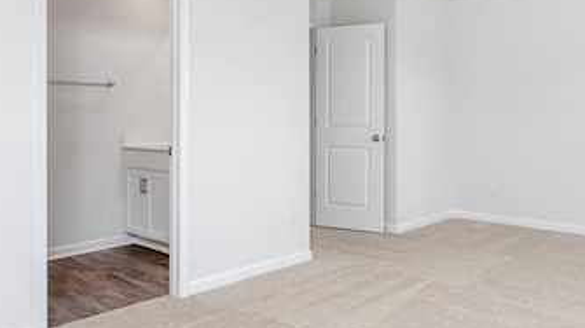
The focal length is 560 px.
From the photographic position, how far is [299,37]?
4109mm

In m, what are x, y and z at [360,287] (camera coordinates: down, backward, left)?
(0.77, -3.49, -0.43)

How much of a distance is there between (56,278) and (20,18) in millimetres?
1906

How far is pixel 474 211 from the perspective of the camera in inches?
223

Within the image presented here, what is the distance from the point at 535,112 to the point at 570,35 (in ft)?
2.47

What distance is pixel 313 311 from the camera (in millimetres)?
3055

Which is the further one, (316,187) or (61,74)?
(316,187)

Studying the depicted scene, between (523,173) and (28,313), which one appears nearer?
(28,313)

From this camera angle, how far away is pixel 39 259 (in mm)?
2867

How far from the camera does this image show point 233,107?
3681 millimetres

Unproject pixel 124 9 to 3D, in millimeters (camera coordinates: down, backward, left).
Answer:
(-1292, -4985, 1377)

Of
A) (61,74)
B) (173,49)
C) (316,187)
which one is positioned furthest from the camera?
(316,187)

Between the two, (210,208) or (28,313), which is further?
(210,208)

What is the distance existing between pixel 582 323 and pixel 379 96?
9.49 ft

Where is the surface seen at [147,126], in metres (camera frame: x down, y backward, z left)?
(-0.32, -5.16, 1.24)

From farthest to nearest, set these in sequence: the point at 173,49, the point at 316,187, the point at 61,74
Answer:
1. the point at 316,187
2. the point at 61,74
3. the point at 173,49

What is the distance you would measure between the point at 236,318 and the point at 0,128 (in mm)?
1426

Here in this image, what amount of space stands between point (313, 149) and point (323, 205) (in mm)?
565

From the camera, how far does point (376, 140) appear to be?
5150 millimetres

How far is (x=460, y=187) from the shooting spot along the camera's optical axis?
576 cm

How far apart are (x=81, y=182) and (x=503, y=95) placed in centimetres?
388

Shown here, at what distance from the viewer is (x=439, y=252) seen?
14.3ft

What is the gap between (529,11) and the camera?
16.6 ft
